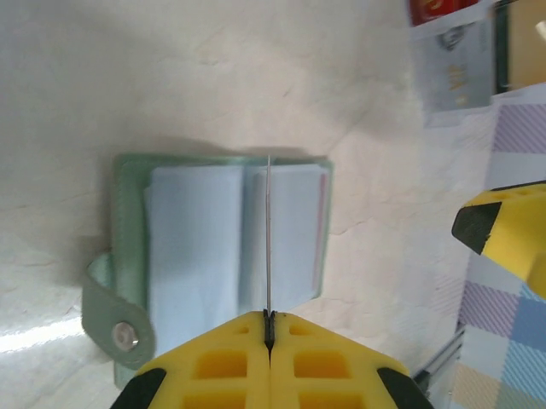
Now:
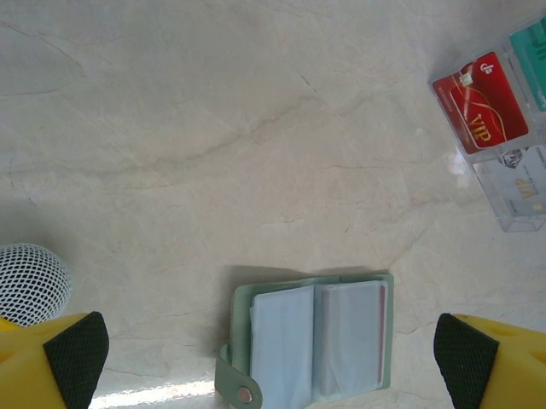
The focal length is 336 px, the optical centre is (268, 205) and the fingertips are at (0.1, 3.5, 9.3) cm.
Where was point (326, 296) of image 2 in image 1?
[259, 182]
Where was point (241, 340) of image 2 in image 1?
[130, 244]
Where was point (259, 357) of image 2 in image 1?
[162, 268]
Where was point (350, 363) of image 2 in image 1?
[285, 269]
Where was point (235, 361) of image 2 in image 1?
[121, 279]
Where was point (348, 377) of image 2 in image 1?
[282, 286]
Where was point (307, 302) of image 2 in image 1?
[234, 187]
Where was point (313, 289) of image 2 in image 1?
[242, 171]
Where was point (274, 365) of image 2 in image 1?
[186, 280]
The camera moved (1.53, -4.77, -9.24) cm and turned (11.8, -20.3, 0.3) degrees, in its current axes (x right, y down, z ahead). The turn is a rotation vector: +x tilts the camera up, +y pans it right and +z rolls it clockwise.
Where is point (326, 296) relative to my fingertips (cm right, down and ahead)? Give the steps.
Same point in image 1: (259, 182)
Lens distortion: small
Corrected for the turn = (259, 182) rotated by (-11.8, 20.3, -0.3) degrees = (383, 253)
Shift in x = 383 - 326 = 57 px
Pixels from centre = 383 - 268 = 115 px
Depth = (focal length * move right - pixels from centre * move ahead) / shift = (336 * 1.53 - 115 * (-9.24)) / 57 = (514.08 - (-1062.6)) / 57 = 1576.68 / 57 = 27.7 cm
Right of the camera = (x - centre x) * depth / focal length = (326 - 268) * 27.7 / 336 = 4.8 cm
Down from the camera = (y - centre y) * depth / focal length = (296 - 205) * 27.7 / 336 = 7.5 cm
Offset = (right, down, depth) - fingertips = (4.8, 7.5, 27.7) - (0.1, 3.5, 9.3) = (4.7, 4.0, 18.4) cm
Between the fingers? no
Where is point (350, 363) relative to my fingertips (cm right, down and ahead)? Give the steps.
Same point in image 1: (285, 269)
Lens distortion: small
Corrected for the turn = (285, 269) rotated by (-11.8, 20.3, -0.3) degrees = (419, 355)
Shift in x = 419 - 350 = 69 px
Pixels from centre = 419 - 268 = 151 px
Depth = (focal length * move right - pixels from centre * move ahead) / shift = (336 * 1.53 - 151 * (-9.24)) / 69 = (514.08 - (-1395.24)) / 69 = 1909.32 / 69 = 27.7 cm
Right of the camera = (x - centre x) * depth / focal length = (350 - 268) * 27.7 / 336 = 6.8 cm
Down from the camera = (y - centre y) * depth / focal length = (363 - 205) * 27.7 / 336 = 13.0 cm
Offset = (right, down, depth) - fingertips = (6.8, 13.0, 27.7) - (0.1, 3.5, 9.3) = (6.7, 9.5, 18.4) cm
Between the fingers? no
